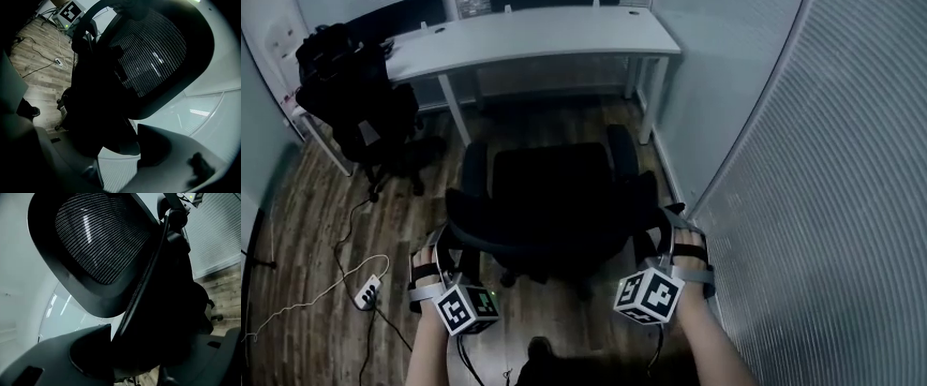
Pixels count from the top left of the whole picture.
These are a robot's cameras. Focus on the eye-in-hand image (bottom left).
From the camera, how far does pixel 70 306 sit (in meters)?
1.52

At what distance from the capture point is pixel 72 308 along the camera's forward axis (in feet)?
5.01

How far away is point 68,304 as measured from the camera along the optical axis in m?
1.53

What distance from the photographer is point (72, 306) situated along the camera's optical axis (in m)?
1.53

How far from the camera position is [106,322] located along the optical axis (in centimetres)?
158.7

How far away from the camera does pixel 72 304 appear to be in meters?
1.54

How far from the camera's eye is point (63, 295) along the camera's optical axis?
154.2cm

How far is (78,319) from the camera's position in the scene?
149.9cm

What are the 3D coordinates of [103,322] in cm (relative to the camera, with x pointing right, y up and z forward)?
(-40.7, -76.3, 157.9)

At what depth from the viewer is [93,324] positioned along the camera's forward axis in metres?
1.54
